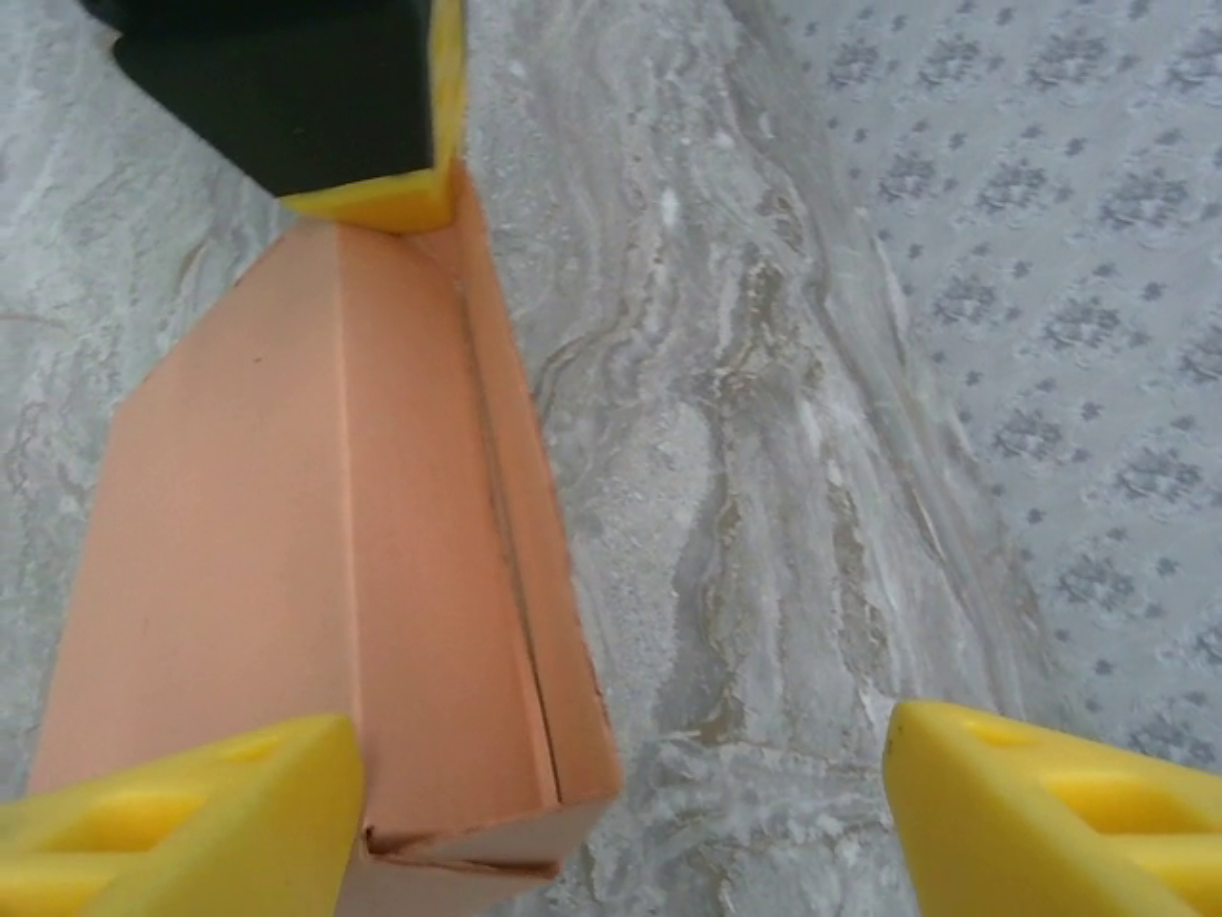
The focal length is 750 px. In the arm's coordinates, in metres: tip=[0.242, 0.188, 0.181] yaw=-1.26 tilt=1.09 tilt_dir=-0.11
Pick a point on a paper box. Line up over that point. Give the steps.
Paper box: pixel (325, 535)
Going straight down, the gripper lands at: (500, 767)
Error right in the image ≈ -0.030 m
Error up in the image ≈ 0.034 m
Image right, in the arm's axes = (cos(yaw), sin(yaw)) = (cos(-1.26), sin(-1.26)) = (0.306, -0.952)
Image up, in the arm's axes = (-sin(yaw), cos(yaw)) = (0.952, 0.306)
Move = error right × image right + error up × image up = -0.030 × (0.306, -0.952) + 0.034 × (0.952, 0.306) = (0.023, 0.039) m
Target = tip + move = (0.242, 0.188) + (0.023, 0.039) = (0.265, 0.227) m
Length of the move = √(0.023² + 0.039²) = 0.045 m
Lined up to begin with (within 0.02 m)? 0.045 ≥ 0.02, so no
